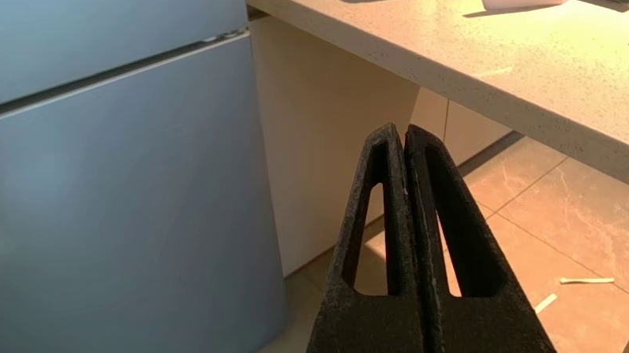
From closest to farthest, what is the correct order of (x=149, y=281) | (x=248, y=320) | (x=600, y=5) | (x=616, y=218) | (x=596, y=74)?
(x=596, y=74) → (x=600, y=5) → (x=149, y=281) → (x=248, y=320) → (x=616, y=218)

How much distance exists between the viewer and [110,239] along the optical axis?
2.756 feet

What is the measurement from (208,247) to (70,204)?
0.916 feet

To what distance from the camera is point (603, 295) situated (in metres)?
1.319

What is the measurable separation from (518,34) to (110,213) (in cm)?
64.8

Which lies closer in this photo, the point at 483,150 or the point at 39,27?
the point at 39,27

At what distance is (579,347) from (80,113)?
3.919 feet

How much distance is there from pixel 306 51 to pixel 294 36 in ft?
0.150

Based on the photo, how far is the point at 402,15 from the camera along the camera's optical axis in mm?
706

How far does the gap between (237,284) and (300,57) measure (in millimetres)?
483

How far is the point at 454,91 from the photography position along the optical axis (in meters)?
0.585

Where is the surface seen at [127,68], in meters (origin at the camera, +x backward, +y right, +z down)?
(-0.737, -0.260, -0.153)

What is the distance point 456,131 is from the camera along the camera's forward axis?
152.2 centimetres

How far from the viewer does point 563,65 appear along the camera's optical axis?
570 millimetres

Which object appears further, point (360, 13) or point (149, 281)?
point (149, 281)

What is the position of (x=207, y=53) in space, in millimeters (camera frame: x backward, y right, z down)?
(-788, -160, -187)

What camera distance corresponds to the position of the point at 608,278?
1362 mm

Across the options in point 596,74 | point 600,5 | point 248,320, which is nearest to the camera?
point 596,74

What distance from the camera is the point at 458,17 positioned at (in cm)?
68.7

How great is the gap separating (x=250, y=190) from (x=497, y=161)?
3.638 feet

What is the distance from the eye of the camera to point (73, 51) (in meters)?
0.672

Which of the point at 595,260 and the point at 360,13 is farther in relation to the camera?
the point at 595,260

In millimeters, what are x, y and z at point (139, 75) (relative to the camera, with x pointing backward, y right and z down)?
(-740, -245, -143)
